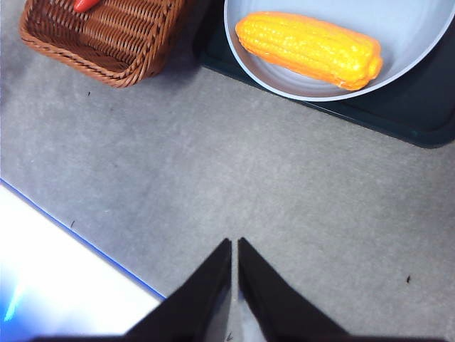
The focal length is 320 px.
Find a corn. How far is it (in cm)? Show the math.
Location: (309, 48)
Edges: (237, 23), (379, 70)
Size in the image = sqrt((379 - 237)**2 + (70 - 23)**2) = 150 px
Actual size ~ 13.4 cm
Depth = focal length * actual size / size in the image = 320 * 13.4 / 150 = 28.6 cm
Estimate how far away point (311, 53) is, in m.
0.262
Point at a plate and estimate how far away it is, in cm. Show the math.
Location: (419, 28)
Edges: (231, 50), (430, 50)
Size in the image = 430 - 231 = 199 px
Actual size ~ 16.5 cm
Depth = focal length * actual size / size in the image = 320 * 16.5 / 199 = 26.5 cm
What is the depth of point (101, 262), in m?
0.353
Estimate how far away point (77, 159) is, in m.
0.387
